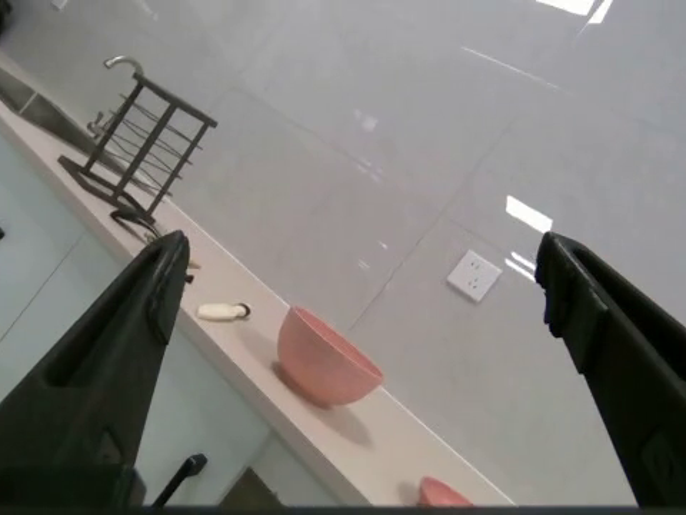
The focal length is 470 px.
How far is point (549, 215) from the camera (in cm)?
95.9
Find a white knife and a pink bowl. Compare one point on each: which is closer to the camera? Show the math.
White knife: pixel (222, 311), depth ≈ 56.7 cm
Pink bowl: pixel (329, 359), depth ≈ 50.3 cm
Comparison: 50.3 < 56.7
Closer: pink bowl
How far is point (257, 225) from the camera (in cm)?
124.0
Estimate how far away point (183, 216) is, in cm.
119.3
